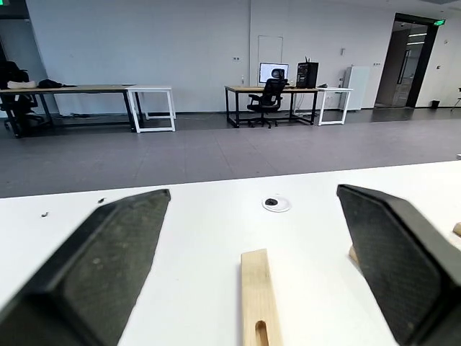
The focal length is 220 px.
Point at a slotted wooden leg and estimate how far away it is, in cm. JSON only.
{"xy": [261, 328], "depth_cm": 22.3}
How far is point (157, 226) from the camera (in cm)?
8.6
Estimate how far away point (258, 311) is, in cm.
23.5
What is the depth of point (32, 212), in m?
0.414
